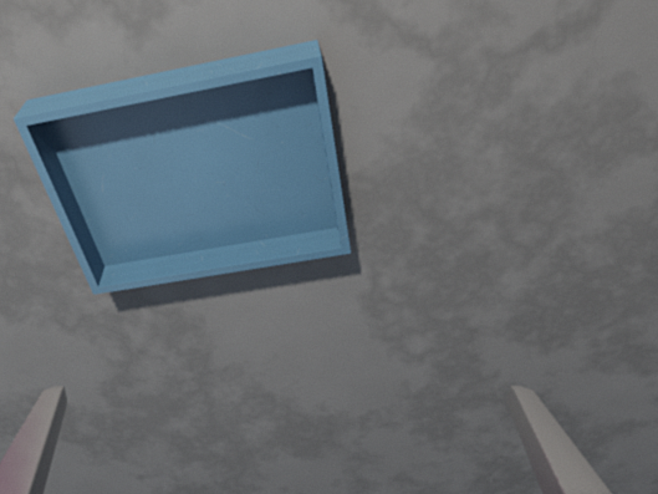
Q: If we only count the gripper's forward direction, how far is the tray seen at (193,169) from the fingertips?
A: 21.8 centimeters
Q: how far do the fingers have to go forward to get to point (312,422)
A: 21.8 centimeters
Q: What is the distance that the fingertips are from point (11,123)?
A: 26.4 centimeters
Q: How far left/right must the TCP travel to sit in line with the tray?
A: 3.8 centimeters to the left
